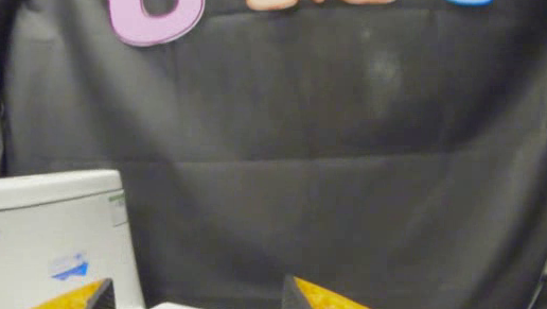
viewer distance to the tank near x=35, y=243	41.0 cm
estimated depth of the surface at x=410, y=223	72.4 cm
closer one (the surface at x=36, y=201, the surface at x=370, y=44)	the surface at x=36, y=201
